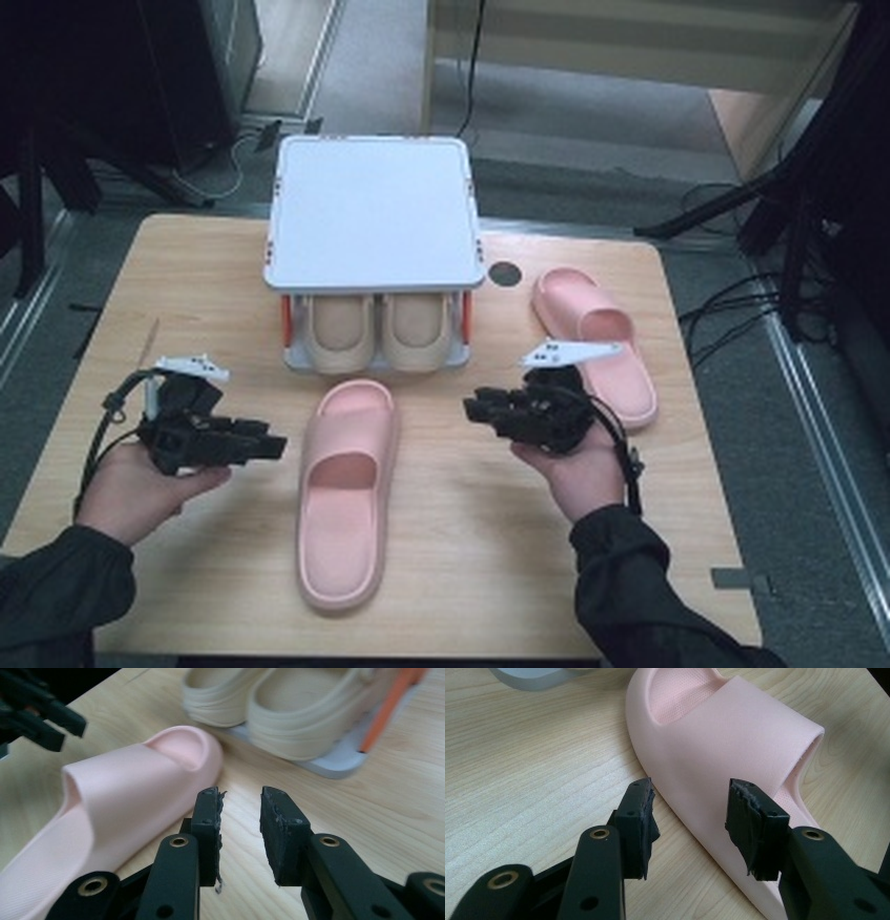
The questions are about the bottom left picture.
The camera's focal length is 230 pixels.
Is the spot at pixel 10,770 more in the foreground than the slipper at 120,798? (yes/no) No.
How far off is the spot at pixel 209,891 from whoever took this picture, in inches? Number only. 7.2
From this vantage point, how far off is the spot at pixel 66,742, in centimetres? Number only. 36.8
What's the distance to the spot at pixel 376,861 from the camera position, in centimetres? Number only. 16.5
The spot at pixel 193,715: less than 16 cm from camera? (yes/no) No.
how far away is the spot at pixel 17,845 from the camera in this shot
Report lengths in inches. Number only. 10.6
